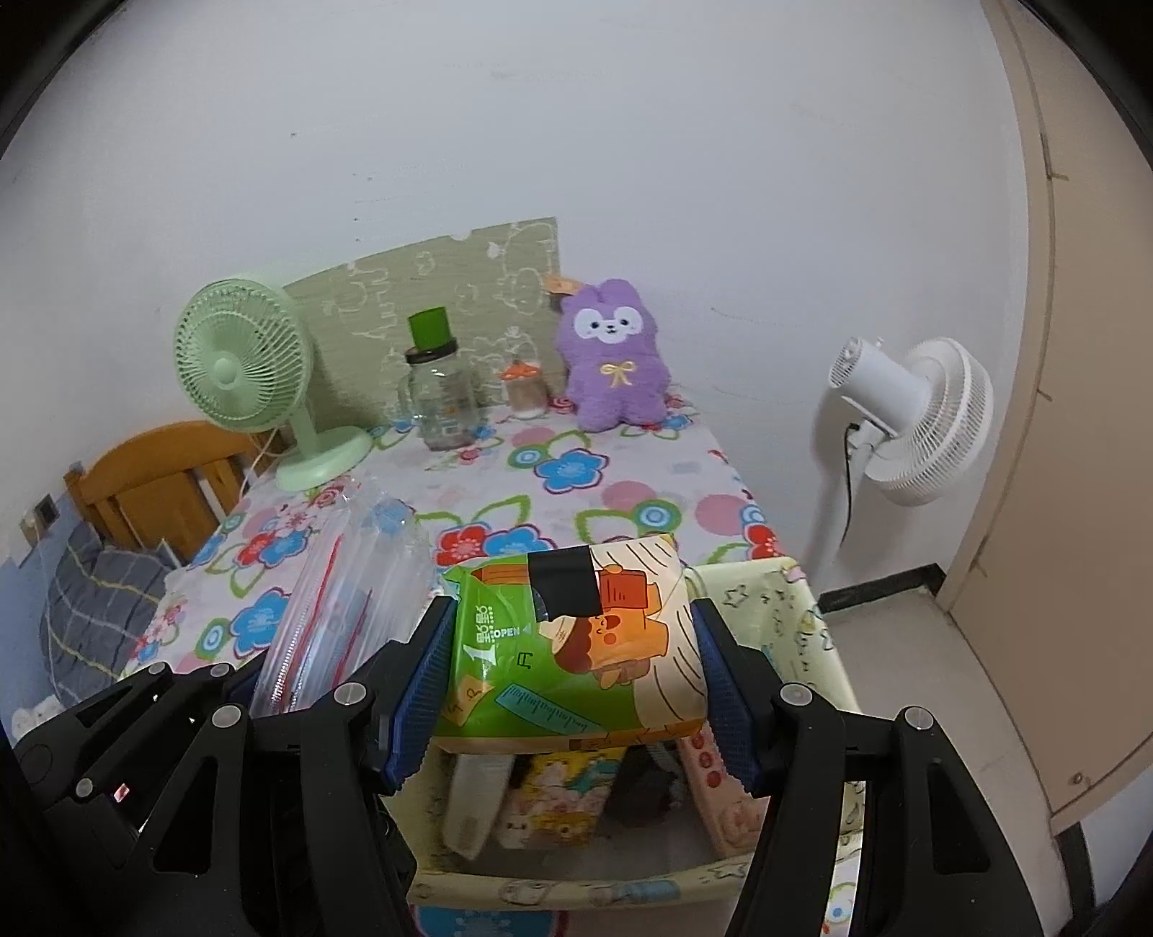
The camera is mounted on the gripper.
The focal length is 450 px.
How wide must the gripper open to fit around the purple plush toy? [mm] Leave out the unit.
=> 119
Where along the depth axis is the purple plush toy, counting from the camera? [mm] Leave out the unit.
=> 544
